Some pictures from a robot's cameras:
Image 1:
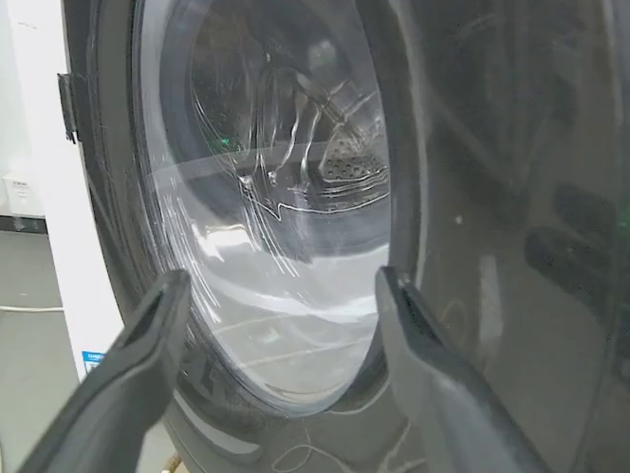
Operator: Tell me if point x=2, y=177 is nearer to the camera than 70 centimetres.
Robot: no
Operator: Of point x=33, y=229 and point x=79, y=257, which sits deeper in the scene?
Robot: point x=33, y=229
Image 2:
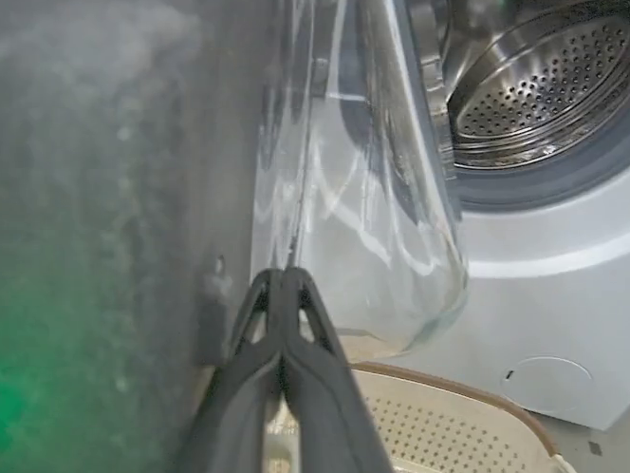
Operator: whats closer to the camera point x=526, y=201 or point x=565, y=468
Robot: point x=565, y=468
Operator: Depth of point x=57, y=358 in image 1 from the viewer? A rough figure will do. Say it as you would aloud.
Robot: seventy-seven centimetres
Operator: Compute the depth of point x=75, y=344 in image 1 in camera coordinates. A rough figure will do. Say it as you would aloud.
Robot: fifty-nine centimetres
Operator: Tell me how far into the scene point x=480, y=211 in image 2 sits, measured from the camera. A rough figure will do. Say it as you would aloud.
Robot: fifty-four centimetres
